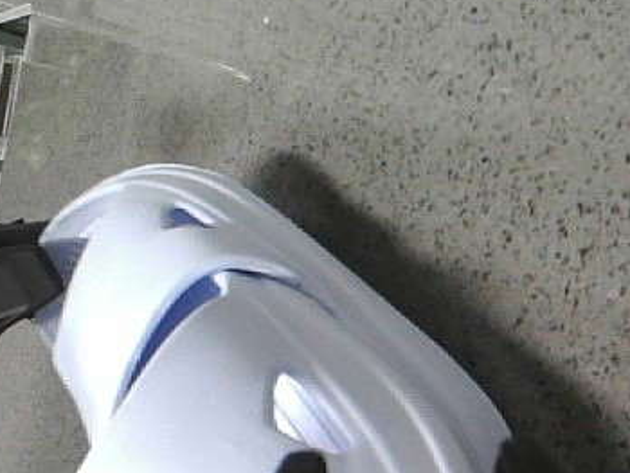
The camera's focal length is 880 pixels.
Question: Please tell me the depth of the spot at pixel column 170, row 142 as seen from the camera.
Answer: 50.4cm

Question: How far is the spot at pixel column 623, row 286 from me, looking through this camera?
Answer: 21.1cm

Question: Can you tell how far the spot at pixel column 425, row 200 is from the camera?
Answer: 28.8cm

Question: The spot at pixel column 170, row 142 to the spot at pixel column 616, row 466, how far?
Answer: 35.3cm

